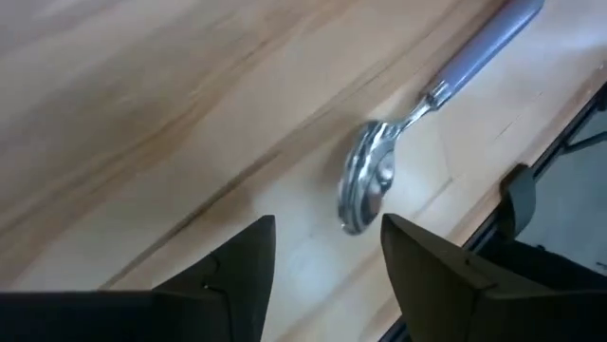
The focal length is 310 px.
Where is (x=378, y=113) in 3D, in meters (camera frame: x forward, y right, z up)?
(0.133, 0.032, 0.026)

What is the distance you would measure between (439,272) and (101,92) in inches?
3.76

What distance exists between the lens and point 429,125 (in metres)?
0.153

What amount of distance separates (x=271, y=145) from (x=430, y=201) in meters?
0.108

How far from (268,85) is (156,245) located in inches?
2.56

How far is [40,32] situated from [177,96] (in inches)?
1.28

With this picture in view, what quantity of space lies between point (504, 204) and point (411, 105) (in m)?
0.128

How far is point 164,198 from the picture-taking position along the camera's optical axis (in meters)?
0.098

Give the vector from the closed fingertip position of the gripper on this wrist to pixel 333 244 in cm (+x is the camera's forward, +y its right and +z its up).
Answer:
(3.6, 0.3, -1.4)

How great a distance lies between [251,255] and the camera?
2.87 inches

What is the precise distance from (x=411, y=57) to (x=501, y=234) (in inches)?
6.53

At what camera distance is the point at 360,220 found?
11.4 cm

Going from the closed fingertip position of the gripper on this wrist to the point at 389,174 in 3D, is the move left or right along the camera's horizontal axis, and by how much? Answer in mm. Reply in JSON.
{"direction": "right", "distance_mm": 23}

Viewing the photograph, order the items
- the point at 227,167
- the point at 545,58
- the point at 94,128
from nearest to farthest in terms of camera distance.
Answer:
1. the point at 94,128
2. the point at 227,167
3. the point at 545,58

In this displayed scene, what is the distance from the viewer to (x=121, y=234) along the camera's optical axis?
0.095 m

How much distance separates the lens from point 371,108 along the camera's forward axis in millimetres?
130

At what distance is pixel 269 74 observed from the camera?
0.102 m

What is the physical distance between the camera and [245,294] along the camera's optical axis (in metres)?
0.067

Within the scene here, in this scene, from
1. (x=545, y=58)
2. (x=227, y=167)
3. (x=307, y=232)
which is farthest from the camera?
(x=545, y=58)

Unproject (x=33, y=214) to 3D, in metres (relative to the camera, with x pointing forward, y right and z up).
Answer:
(0.081, -0.073, -0.011)

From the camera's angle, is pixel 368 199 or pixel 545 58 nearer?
pixel 368 199

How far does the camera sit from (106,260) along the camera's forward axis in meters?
0.095

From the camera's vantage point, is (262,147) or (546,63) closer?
(262,147)

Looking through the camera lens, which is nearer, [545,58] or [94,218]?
[94,218]

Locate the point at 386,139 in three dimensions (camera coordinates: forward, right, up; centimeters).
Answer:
(11.6, 3.1, 1.3)

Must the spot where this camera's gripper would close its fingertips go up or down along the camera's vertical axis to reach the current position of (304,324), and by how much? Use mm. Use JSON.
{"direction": "down", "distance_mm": 56}

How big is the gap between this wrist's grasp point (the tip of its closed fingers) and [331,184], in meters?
0.027
